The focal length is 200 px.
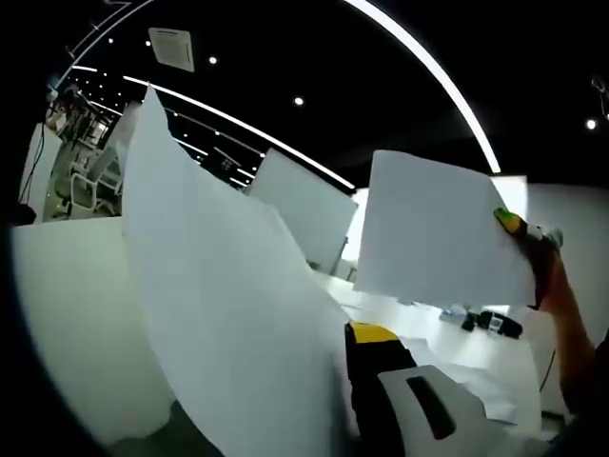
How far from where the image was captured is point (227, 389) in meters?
0.052
